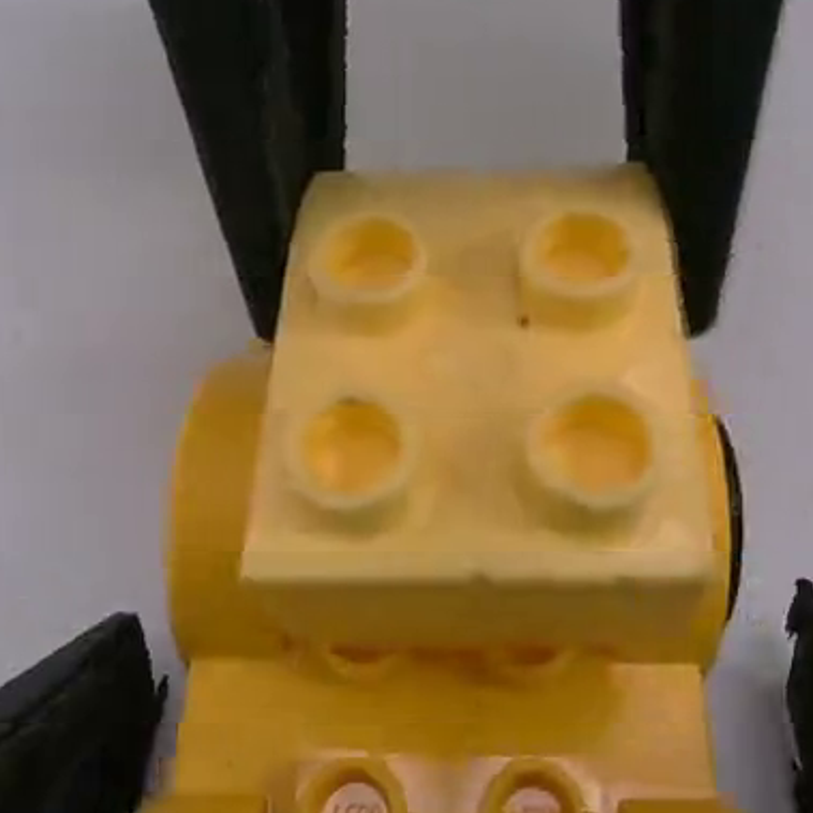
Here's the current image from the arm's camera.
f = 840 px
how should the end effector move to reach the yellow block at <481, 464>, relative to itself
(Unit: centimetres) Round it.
right: 0 centimetres; up: 4 centimetres; back: 2 centimetres
